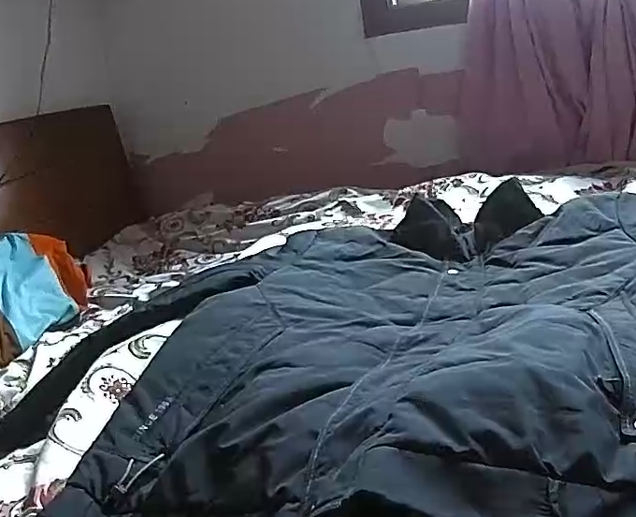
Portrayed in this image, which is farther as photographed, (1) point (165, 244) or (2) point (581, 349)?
(1) point (165, 244)

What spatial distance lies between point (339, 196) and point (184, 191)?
71.8cm

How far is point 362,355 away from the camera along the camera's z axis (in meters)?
0.47

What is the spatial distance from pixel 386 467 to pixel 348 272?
465 millimetres

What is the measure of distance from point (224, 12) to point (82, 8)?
0.54 m

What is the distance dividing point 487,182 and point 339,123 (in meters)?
0.61

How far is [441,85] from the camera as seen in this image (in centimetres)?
158.2

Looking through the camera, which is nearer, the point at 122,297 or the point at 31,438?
the point at 31,438

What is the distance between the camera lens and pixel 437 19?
1547 millimetres

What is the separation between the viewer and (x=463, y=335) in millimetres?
467

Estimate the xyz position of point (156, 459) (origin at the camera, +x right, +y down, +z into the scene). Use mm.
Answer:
(-126, 142, 402)

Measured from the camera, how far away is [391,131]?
1662mm

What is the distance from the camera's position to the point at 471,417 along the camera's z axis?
0.924 ft

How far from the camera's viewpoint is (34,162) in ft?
4.79

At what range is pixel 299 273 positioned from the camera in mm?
703

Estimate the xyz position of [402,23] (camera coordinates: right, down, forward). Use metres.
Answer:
(0.211, -0.696, 1.586)

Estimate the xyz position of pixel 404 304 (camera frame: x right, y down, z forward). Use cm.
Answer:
(9.5, 5.1, 62.9)

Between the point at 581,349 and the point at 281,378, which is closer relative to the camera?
the point at 581,349

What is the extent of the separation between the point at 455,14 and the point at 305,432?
4.842 ft

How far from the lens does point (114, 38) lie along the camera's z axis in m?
1.89

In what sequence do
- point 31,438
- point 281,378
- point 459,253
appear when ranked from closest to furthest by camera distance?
1. point 281,378
2. point 31,438
3. point 459,253

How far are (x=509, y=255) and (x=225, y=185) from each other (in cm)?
132.1

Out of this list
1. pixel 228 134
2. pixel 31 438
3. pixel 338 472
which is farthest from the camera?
pixel 228 134
